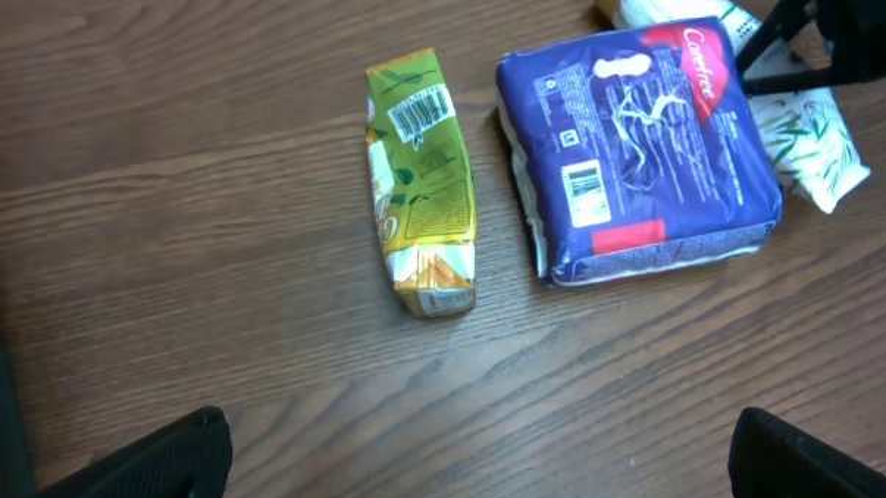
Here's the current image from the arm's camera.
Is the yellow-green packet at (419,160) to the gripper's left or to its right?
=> Left.
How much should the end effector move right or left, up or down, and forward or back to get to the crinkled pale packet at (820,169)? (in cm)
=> 19.6 cm to the right, 0.4 cm up, 19.2 cm forward.
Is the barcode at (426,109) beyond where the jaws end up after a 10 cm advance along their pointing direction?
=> Yes.
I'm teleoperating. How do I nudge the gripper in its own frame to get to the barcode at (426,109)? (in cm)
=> 2.3 cm to the left, 3.6 cm up, 18.3 cm forward.
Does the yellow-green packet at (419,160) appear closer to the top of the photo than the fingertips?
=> Yes.
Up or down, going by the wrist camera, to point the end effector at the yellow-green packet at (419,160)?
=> Up.
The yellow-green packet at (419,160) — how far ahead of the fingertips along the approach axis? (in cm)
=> 17.8 cm.
